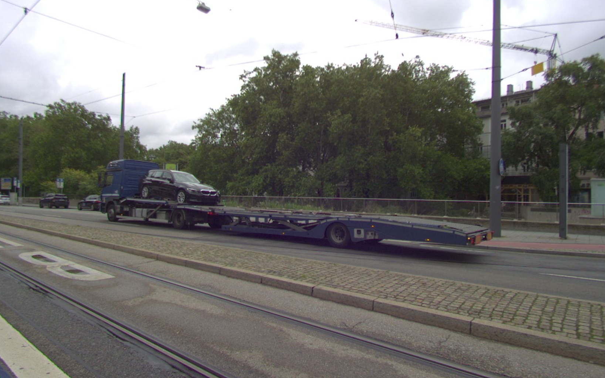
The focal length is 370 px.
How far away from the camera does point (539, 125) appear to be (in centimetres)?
4207

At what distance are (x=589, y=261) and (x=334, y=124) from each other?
3594 centimetres

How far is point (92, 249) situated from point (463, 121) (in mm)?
49255

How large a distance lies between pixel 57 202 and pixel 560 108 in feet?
183

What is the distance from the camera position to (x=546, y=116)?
42963 millimetres

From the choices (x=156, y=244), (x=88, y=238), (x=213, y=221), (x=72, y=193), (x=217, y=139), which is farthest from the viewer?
(x=217, y=139)

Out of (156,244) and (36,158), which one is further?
(36,158)

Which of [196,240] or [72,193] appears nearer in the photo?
[196,240]

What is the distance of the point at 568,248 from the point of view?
10859mm

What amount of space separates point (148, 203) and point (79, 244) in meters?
5.69

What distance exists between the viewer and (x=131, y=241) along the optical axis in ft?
32.7

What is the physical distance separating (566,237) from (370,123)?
32.3m

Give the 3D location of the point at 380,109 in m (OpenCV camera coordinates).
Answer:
(10.07, -9.99, 48.50)

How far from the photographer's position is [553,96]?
43.5 metres

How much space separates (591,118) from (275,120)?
3792cm

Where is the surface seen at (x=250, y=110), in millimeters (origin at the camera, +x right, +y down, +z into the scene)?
(-8072, -11810, 56996)

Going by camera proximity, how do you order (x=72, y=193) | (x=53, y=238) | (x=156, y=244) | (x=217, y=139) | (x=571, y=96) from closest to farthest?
(x=156, y=244), (x=53, y=238), (x=571, y=96), (x=72, y=193), (x=217, y=139)

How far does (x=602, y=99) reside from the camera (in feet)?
134

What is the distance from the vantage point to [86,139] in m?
68.7

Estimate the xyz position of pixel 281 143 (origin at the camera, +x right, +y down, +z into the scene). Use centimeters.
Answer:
(-290, -611, 5127)

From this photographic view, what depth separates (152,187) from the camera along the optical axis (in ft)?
54.8

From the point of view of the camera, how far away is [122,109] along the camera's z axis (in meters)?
31.6

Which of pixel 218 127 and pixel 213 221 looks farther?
pixel 218 127
